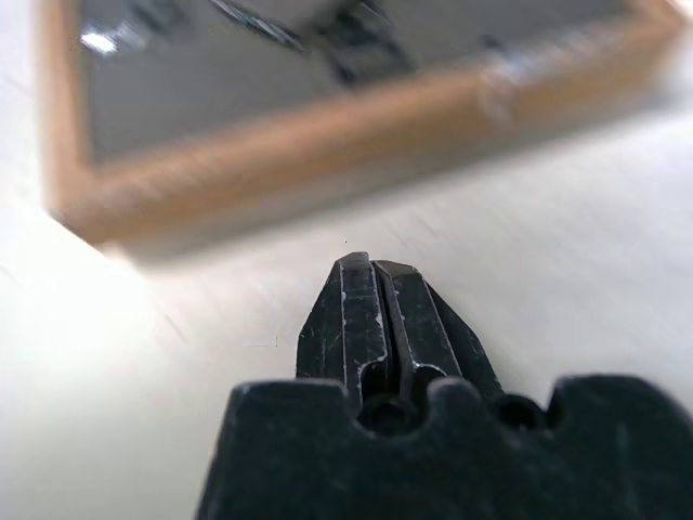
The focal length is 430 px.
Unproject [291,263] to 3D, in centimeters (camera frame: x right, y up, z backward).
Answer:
(-1.4, -0.1, -12.2)

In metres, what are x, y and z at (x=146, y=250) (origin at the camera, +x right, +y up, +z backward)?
(-0.058, 0.003, -0.127)

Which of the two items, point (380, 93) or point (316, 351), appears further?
point (380, 93)

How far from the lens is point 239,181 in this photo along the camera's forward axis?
11.8 centimetres

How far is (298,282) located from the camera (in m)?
0.120

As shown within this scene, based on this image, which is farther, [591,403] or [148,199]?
[148,199]

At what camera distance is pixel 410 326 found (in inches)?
2.81

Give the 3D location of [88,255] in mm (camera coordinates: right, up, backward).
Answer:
(-75, 1, -127)

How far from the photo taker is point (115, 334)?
0.387ft

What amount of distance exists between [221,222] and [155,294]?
28 mm

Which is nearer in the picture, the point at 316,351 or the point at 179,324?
the point at 316,351

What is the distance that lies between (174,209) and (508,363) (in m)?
0.097

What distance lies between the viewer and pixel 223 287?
0.121m

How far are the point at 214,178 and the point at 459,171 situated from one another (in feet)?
0.233

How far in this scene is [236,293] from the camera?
0.394 feet

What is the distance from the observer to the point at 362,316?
0.242 feet

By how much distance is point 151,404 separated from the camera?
0.109 m

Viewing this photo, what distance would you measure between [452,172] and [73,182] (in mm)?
107

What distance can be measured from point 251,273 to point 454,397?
0.248 feet

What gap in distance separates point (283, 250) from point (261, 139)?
0.031 metres

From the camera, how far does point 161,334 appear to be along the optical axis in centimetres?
11.7
